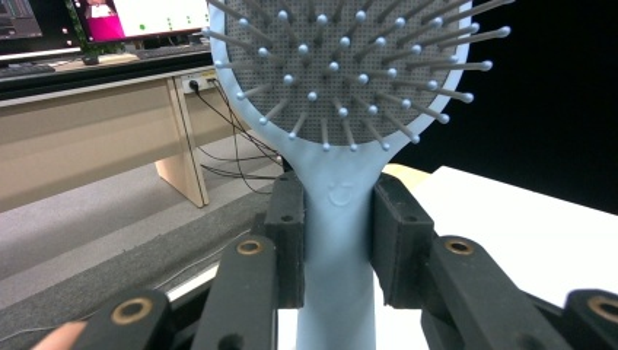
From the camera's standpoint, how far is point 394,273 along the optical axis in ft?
0.262

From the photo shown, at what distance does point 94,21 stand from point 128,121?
0.495 meters

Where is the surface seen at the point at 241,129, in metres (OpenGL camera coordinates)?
(-0.372, 0.254, -1.733)

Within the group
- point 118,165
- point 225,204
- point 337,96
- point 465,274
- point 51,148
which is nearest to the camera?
point 465,274

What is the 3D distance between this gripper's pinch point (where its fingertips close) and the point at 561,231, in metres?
0.393

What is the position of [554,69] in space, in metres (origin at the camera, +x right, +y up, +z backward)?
(0.319, 0.138, -0.408)

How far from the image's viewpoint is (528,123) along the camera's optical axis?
0.446 metres

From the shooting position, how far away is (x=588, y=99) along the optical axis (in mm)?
399

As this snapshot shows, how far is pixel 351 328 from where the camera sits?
3.92 inches

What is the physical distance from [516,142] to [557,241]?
0.167 metres

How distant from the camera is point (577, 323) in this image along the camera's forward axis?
2.19 inches

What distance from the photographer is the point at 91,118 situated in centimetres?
121.3

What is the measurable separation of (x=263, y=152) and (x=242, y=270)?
2229 mm

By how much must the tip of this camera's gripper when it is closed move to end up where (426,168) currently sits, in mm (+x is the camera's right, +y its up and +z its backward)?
(201, 20, -456)

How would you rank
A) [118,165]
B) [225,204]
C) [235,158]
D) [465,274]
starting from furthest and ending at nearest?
[235,158]
[225,204]
[118,165]
[465,274]

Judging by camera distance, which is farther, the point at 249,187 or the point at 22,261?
the point at 249,187

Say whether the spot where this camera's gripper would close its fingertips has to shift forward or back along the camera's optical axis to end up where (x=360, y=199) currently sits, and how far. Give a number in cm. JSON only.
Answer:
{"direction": "back", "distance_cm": 2.2}

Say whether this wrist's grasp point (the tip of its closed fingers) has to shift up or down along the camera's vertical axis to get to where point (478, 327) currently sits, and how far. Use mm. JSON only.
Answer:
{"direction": "down", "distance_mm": 17}

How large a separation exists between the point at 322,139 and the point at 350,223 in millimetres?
27

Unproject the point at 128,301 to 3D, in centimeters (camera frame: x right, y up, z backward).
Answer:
(-3.4, -2.4, -6.0)

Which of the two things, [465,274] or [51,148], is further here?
[51,148]

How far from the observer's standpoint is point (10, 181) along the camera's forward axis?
3.647 ft

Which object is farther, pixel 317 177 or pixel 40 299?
pixel 40 299

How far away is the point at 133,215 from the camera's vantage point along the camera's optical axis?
1.661 metres

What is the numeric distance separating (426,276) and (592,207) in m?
0.511

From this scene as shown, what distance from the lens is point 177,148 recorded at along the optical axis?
1.517 metres

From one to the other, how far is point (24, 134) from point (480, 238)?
1409 millimetres
